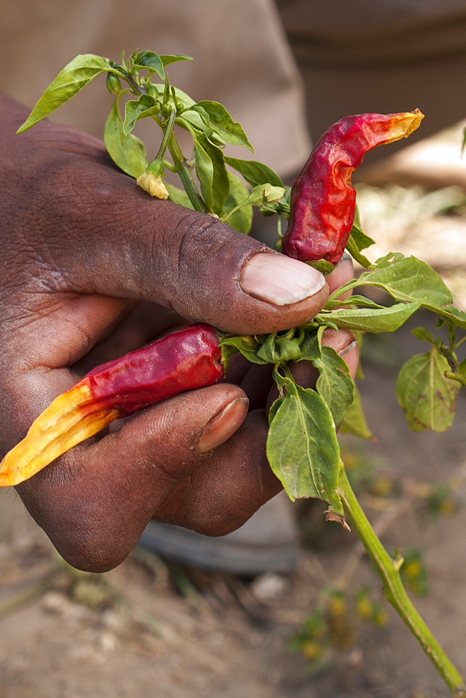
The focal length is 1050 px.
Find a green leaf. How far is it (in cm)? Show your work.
Pixel: (304, 445)
Opposite edges: (287, 378), (337, 512)
Apparent span = √((337 − 287)² + (512 − 378)²) = 143 px
Physical span ≈ 2.8 cm
Distance = focal length × physical span ÷ apparent span = 1050 × 2.8 ÷ 143 = 20.6 cm
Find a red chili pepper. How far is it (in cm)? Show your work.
Pixel: (335, 186)
Opposite edges: (294, 257), (377, 114)
Apparent span = √((377 − 294)² + (257 − 114)²) = 165 px
Physical span ≈ 3.3 cm
Distance = focal length × physical span ÷ apparent span = 1050 × 3.3 ÷ 165 = 21.0 cm
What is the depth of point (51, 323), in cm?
23.1
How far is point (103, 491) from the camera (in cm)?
21.5
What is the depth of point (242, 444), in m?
0.22
